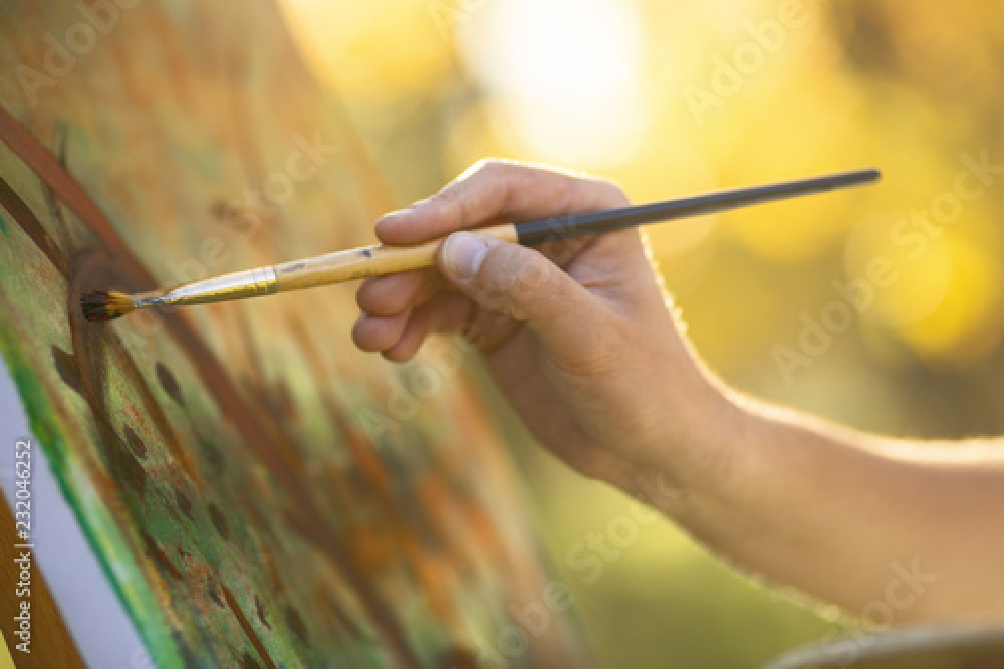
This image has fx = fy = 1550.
How long does the paintbrush measure from end to end?
Best guess, 26.1 cm.
Tell me how long the brush metal ferrule is, end to end.
Maybe 4.5 cm.
Hey, how wide's the paintbrush?
Approximately 0.8 cm.
From where this photo was taken, how far away is the brush metal ferrule?
48.1 cm from the camera.
Estimate the true distance between the brush metal ferrule at column 213, row 290 and the paintbrush at column 424, row 254.
Estimated: 7.9 cm.
